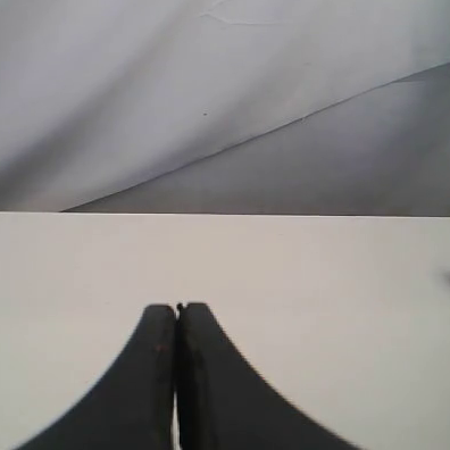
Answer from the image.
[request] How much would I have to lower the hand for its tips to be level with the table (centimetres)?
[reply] about 21.0 cm
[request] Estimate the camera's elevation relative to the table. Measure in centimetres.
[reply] about 28.7 cm
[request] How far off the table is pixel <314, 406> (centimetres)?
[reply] about 0.0 cm
